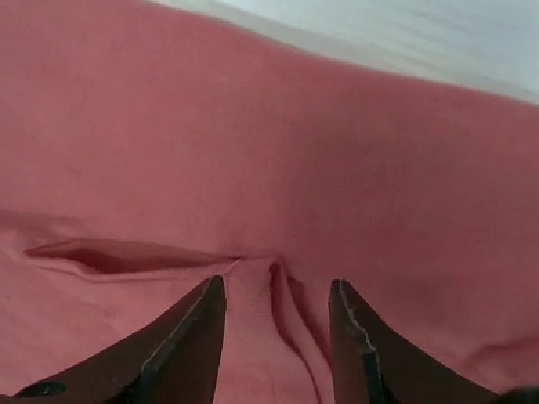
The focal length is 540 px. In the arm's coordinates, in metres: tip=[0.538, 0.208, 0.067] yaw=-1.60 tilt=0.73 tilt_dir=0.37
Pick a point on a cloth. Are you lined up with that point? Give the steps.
Cloth: at (79, 150)
Spot straight below the gripper: (318, 255)
Error right in the image ~ -0.095 m
Error up in the image ~ 0.033 m
Image right, in the arm's axes = (cos(yaw), sin(yaw)) = (cos(-1.60), sin(-1.60)) = (-0.029, -1.000)
Image up, in the arm's axes = (-sin(yaw), cos(yaw)) = (1.000, -0.029)
Move = error right * image right + error up * image up = -0.095 * (-0.029, -1.000) + 0.033 * (1.000, -0.029) = (0.036, 0.094) m
Goal = tip + move = (0.538, 0.208) + (0.036, 0.094) = (0.574, 0.302) m
Distance to move = sqrt(0.036**2 + 0.094**2) = 0.101 m
Lined up (within 0.02 m)? 0.101 >= 0.02, so no
